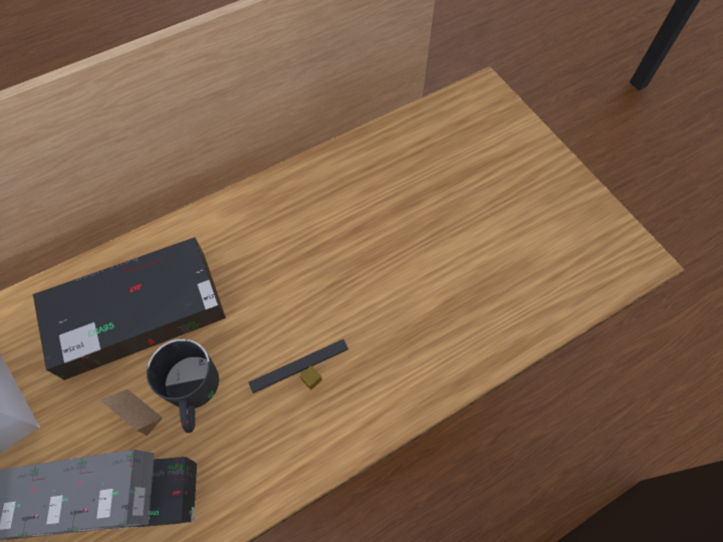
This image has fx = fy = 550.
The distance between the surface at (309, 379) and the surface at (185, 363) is 19cm.
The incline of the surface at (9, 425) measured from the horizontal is 90°.
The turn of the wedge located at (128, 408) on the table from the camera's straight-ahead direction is 54°.
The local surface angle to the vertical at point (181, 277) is 90°.
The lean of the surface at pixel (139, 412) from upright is 37°.
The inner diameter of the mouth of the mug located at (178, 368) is 8cm.
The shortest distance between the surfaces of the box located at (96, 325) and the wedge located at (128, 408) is 5cm.
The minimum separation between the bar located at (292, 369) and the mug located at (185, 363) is 4cm.
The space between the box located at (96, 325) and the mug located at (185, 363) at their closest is 3cm.
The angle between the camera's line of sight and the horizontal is 63°.
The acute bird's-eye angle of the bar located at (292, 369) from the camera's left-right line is 26°.
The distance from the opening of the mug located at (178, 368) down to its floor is 6cm.
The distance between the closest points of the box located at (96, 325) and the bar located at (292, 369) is 11cm.
